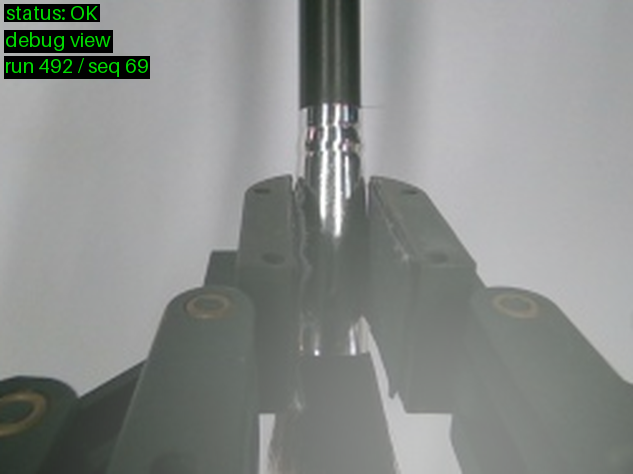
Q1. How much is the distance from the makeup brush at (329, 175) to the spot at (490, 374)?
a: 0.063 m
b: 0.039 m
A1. b

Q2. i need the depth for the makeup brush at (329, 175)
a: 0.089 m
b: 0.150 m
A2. a

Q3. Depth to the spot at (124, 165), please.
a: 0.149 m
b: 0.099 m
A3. a

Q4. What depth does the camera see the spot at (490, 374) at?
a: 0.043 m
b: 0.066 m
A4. b

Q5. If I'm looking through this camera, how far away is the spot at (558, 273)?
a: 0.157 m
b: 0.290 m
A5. a

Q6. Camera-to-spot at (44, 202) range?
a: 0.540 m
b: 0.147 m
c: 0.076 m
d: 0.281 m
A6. b

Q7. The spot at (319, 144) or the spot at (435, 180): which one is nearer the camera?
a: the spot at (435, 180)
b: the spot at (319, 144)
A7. b

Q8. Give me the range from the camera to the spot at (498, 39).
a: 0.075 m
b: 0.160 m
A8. b

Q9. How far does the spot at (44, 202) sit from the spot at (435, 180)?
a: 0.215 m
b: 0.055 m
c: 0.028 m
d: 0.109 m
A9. d

